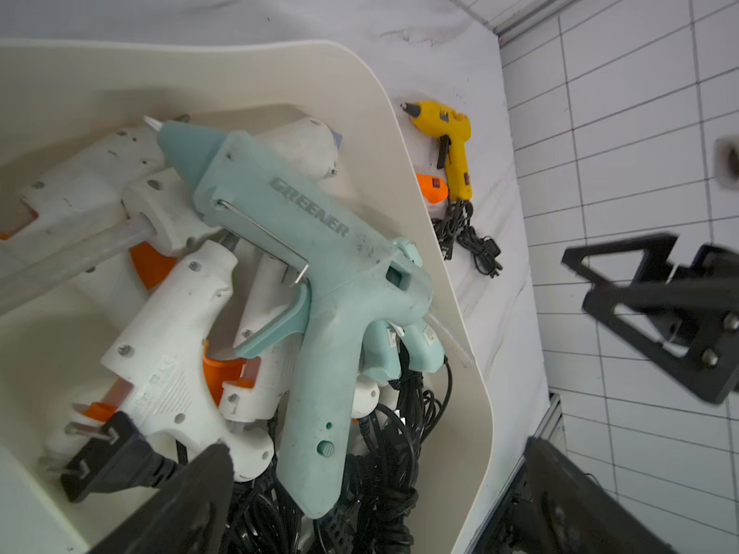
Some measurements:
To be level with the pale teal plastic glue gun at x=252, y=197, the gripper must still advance 7.9 centimeters.
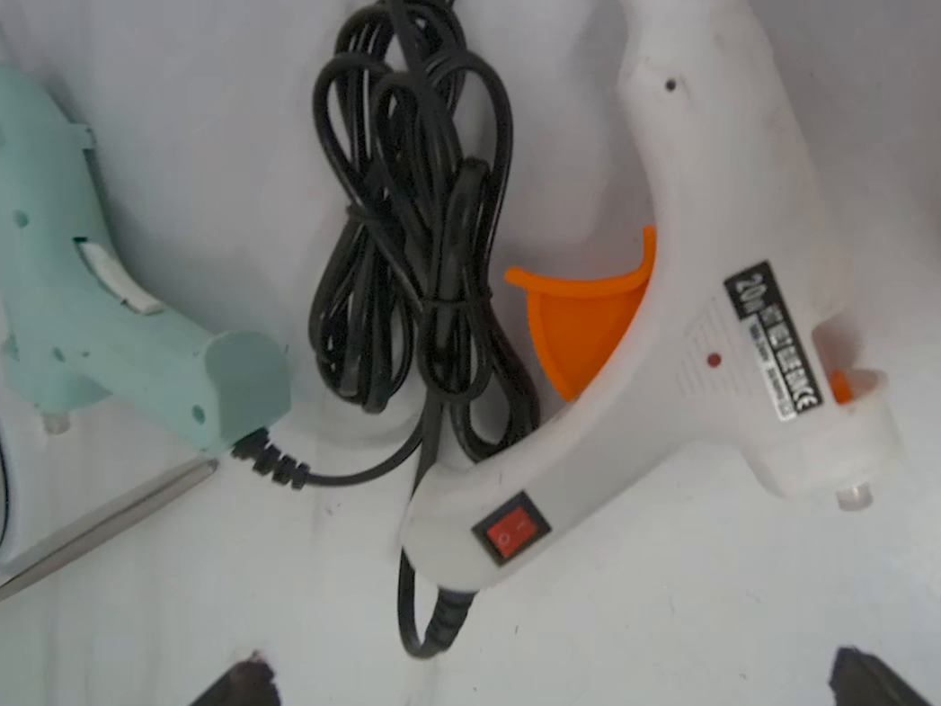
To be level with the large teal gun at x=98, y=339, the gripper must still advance 8.8 centimeters.
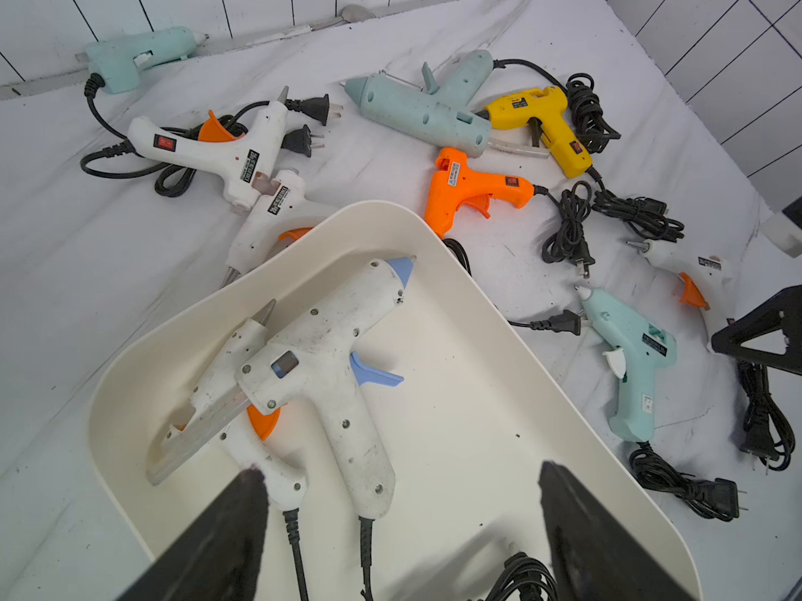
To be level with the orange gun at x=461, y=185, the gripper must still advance 30.8 centimeters.
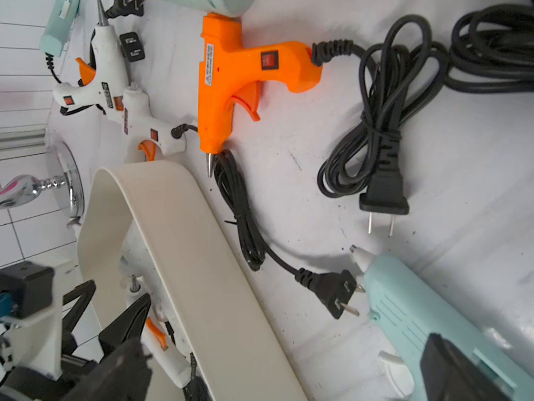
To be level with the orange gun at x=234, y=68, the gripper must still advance 17.0 centimeters.
